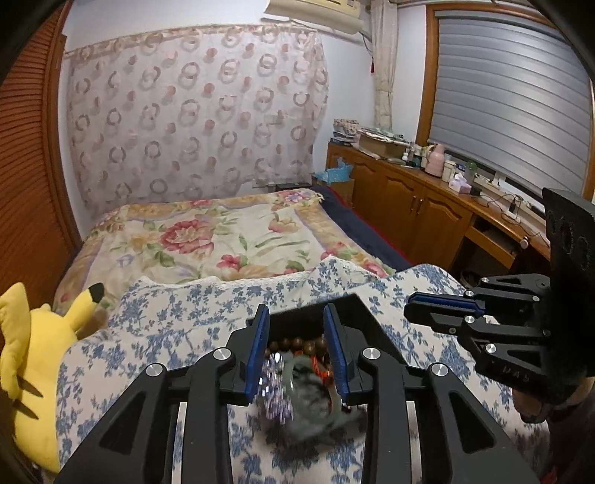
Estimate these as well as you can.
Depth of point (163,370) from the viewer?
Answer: It's 62 mm away.
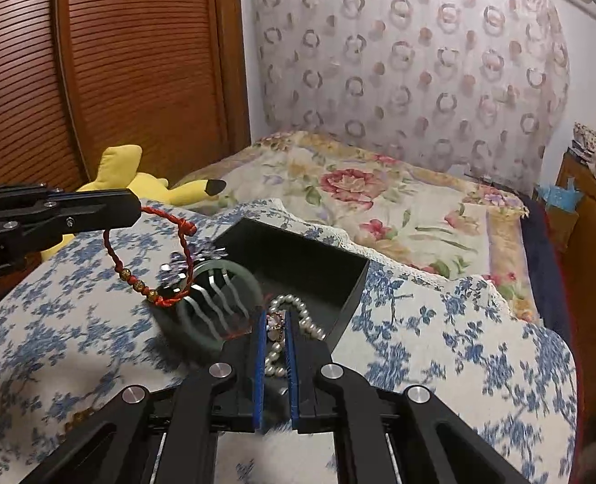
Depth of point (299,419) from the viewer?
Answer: It's 65 mm away.
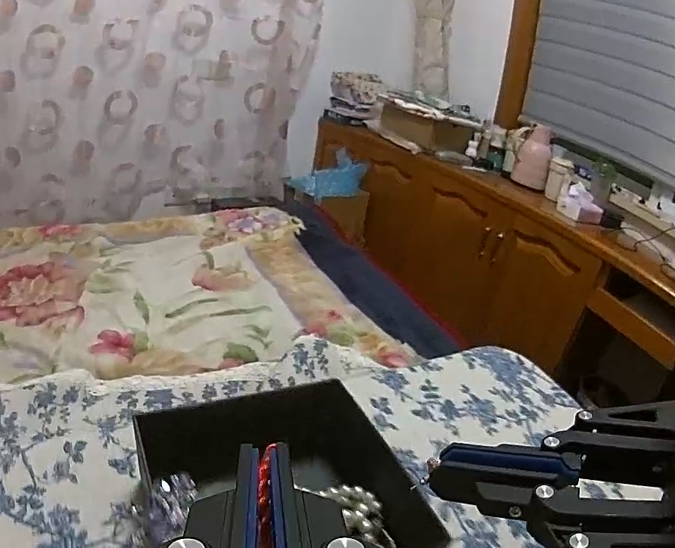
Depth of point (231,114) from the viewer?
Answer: It's 1963 mm away.
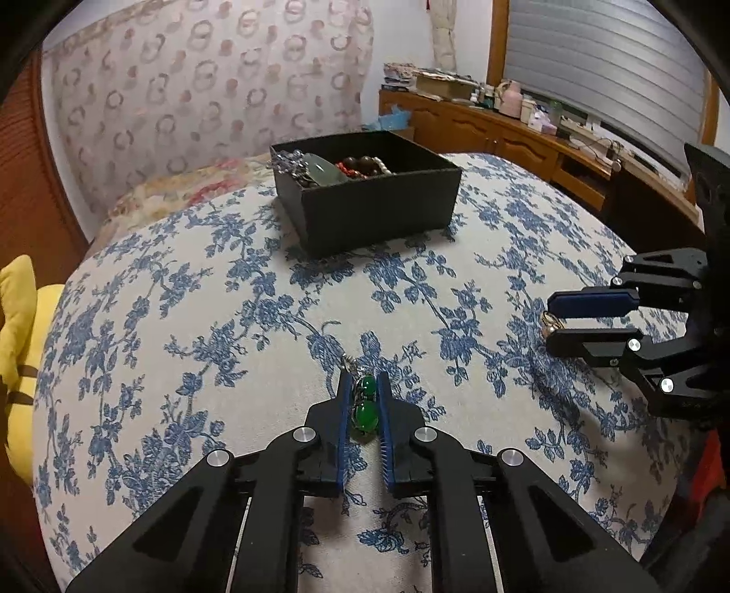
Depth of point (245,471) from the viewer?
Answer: It's 66 mm away.
